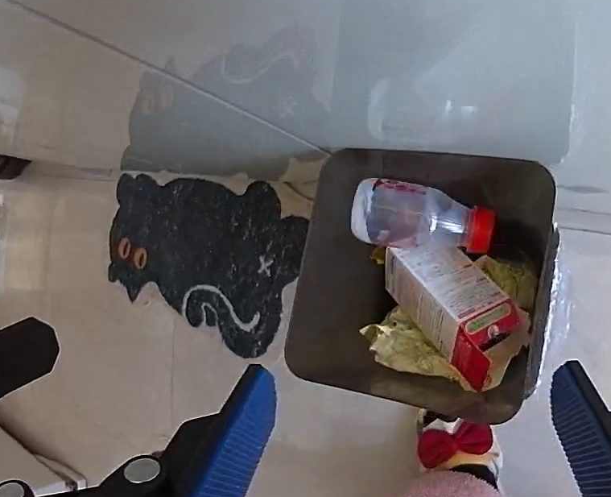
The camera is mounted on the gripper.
between the spot at pixel (452, 213) and the spot at pixel (134, 405) which is further from camera
Options: the spot at pixel (134, 405) | the spot at pixel (452, 213)
Answer: the spot at pixel (134, 405)
Would you say the spot at pixel (519, 57) or the spot at pixel (573, 183) is farther from the camera?
Options: the spot at pixel (573, 183) | the spot at pixel (519, 57)
Answer: the spot at pixel (573, 183)
Could you figure out which of the spot at pixel (598, 274) and the spot at pixel (59, 9) is farther away?
Options: the spot at pixel (598, 274) | the spot at pixel (59, 9)
Answer: the spot at pixel (598, 274)
Depth reading at the spot at pixel (584, 250)?
Options: 132.8 cm | 61.9 cm | 90.7 cm
Answer: 61.9 cm
How far is the spot at pixel (584, 250) to the spot at pixel (519, 57)?
Options: 55.4 cm | 111.6 cm
Answer: 55.4 cm
